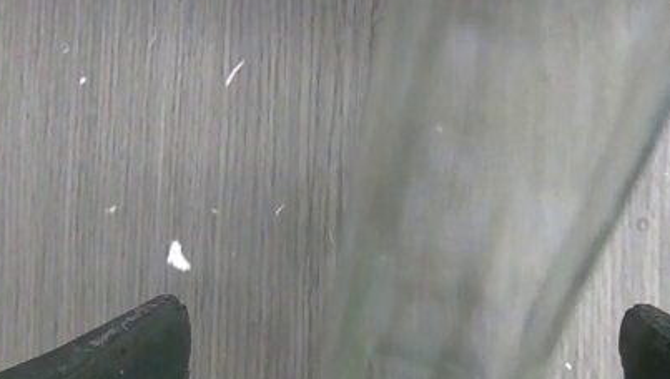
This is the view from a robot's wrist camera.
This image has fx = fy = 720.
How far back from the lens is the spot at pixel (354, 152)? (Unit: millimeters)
About 247 millimeters.

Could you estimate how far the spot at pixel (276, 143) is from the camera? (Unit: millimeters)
About 249 millimeters.

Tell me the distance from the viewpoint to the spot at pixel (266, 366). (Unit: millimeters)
About 241 millimeters.

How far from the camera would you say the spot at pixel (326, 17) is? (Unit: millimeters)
About 252 millimeters.

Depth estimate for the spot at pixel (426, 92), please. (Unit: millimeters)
About 247 millimeters.

